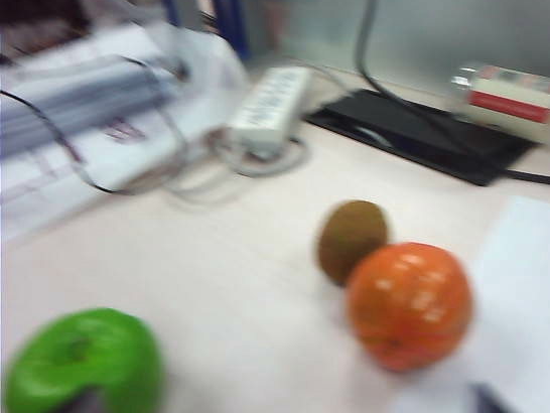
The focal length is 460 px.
How far is the kiwi near <355, 231> away from the orange-red fruit near <408, 291>?
9.3 cm.
Estimate the orange-red fruit's real width, not how big it looks in the image.
7.0 cm.
How far off is the orange-red fruit from whoever took this picture?
24.8 cm.
